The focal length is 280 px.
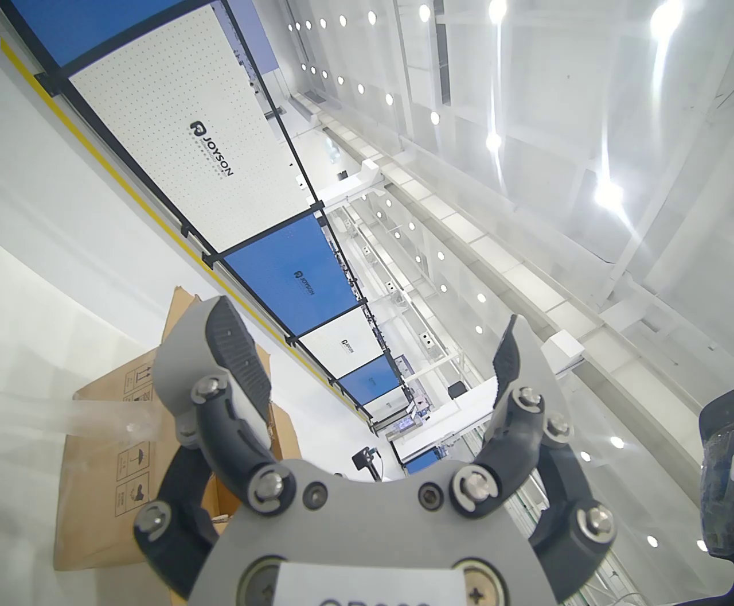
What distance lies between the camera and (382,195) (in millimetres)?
8172

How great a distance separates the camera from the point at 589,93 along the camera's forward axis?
325.4 centimetres

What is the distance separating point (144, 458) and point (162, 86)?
7.343 feet

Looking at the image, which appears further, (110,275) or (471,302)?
(471,302)

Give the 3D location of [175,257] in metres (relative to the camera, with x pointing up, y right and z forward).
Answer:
(0.349, -1.507, 2.029)

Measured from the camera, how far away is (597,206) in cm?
404.6

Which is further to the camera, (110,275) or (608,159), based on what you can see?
(608,159)

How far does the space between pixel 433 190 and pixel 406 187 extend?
27.76 inches

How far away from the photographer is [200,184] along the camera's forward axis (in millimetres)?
2080

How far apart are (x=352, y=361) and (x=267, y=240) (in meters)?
2.542

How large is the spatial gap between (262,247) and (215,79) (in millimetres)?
1357

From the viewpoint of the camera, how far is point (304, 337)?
377.2 centimetres

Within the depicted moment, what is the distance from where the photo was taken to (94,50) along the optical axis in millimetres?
1305

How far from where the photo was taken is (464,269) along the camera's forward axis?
6.641 m

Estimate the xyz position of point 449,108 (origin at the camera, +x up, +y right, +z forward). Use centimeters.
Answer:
(375.1, 148.2, 514.6)

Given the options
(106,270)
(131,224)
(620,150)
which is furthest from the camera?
(620,150)

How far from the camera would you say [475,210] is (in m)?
6.130

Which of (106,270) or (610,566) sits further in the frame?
(610,566)

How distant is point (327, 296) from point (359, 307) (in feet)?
1.722

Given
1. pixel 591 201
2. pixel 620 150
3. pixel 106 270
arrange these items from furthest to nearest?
pixel 591 201 > pixel 620 150 > pixel 106 270

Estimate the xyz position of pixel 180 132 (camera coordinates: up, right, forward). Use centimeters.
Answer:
(116.3, -131.4, 178.3)

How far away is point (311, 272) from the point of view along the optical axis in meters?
3.112

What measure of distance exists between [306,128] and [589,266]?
8.101m
